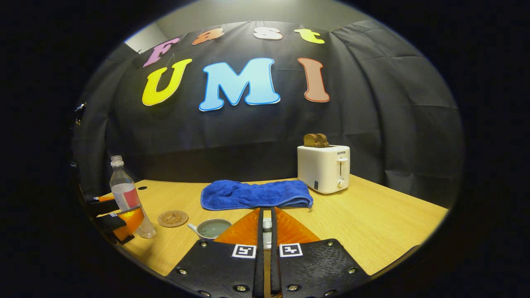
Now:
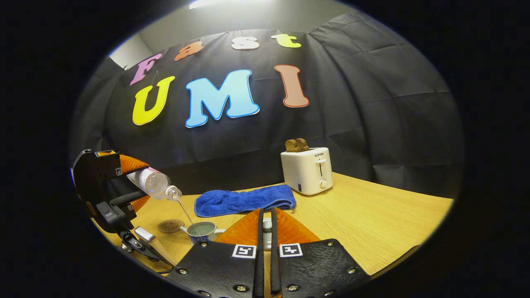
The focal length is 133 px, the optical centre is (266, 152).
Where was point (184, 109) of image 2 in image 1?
[199, 91]
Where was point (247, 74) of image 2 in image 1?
[270, 62]
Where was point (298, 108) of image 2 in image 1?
[318, 103]
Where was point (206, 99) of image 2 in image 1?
[224, 83]
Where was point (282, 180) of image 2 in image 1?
[295, 175]
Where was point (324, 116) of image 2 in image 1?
[343, 115]
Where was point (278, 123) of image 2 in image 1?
[297, 116]
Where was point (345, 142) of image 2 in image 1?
[361, 144]
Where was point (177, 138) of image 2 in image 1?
[187, 122]
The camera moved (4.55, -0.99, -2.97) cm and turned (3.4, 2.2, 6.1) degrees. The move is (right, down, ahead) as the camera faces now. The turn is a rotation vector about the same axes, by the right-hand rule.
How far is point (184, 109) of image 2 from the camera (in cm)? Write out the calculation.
In image 1: (199, 91)
Lens distortion: too large to triangulate
Estimated depth ≈ 55.8 cm
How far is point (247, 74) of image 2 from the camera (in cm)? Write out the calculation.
In image 1: (270, 62)
Lens distortion: too large to triangulate
Estimated depth ≈ 61.3 cm
